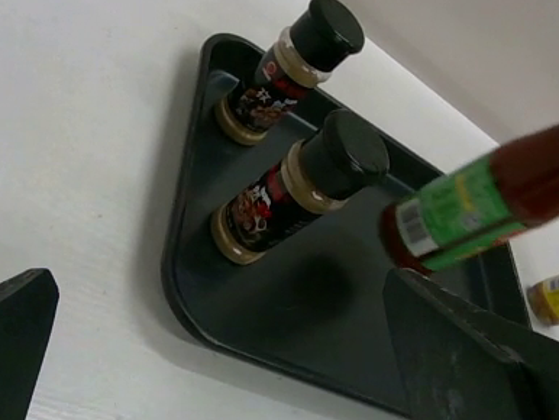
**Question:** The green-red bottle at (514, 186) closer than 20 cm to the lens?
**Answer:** nope

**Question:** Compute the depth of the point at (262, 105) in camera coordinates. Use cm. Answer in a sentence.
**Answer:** Relative to the camera, the point at (262, 105) sits at a depth of 36.1 cm.

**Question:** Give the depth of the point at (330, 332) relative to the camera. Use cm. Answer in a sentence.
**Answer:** The range from the camera to the point at (330, 332) is 35.6 cm.

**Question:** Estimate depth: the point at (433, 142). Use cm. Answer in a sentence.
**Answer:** The camera is separated from the point at (433, 142) by 60.4 cm.

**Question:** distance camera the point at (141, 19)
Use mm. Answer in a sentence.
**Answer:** The estimated depth of the point at (141, 19) from the camera is 384 mm.

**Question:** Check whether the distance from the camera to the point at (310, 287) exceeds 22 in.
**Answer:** nope

